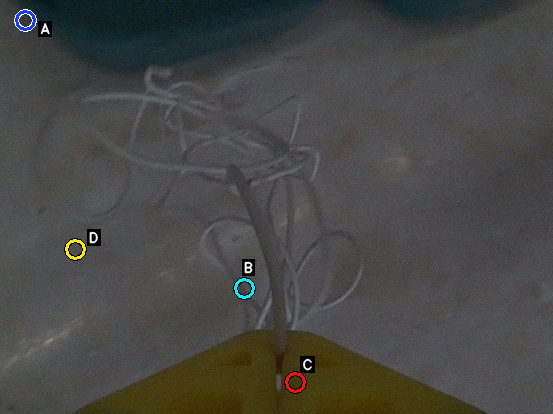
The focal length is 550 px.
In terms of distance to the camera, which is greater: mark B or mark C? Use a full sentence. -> When mark B and mark C are compared by camera distance, the farther is mark B.
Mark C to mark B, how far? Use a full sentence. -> The actual distance between mark C and mark B is close to 0.187 m.
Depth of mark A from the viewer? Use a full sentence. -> The estimated depth of mark A from the camera is 0.250 m.
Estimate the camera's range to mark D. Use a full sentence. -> From the viewpoint of this photo, mark D is 0.243 m away.
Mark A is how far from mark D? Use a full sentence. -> Between mark D and mark A, the distance is 0.111 m.
